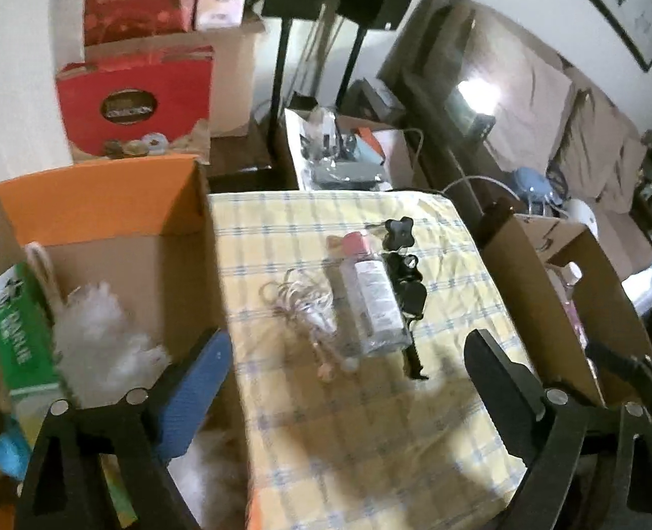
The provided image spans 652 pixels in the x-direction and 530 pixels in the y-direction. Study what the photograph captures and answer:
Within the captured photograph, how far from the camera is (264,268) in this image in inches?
11.73

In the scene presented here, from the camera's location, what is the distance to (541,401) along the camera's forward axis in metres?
0.06

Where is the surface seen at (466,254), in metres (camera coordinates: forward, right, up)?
(0.376, 0.182, 0.013)

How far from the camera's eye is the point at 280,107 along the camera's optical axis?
3.166 ft

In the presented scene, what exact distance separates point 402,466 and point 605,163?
1680 mm

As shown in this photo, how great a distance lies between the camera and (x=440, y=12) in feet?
2.37

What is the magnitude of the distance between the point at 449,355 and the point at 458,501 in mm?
151

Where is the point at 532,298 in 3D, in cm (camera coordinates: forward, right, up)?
(33.0, 25.9, -4.6)

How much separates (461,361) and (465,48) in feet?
2.94

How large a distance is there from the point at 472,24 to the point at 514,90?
0.25 meters

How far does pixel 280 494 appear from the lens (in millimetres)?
187

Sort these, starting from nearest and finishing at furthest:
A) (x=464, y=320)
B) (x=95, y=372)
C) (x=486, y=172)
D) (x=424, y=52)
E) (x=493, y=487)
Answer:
(x=95, y=372), (x=493, y=487), (x=464, y=320), (x=486, y=172), (x=424, y=52)

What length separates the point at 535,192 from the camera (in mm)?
771

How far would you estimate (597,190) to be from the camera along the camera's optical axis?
44.15 inches

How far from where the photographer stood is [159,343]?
22.8cm

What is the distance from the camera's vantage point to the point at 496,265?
395 millimetres

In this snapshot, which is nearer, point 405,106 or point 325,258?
point 325,258

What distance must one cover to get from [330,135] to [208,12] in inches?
15.43

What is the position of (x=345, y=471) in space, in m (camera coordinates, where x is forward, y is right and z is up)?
(0.208, 0.013, -0.164)

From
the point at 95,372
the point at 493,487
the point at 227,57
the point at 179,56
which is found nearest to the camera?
the point at 95,372

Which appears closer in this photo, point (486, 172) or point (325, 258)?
point (325, 258)

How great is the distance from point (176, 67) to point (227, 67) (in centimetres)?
13.8

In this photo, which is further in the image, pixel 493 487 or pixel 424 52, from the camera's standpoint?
pixel 424 52
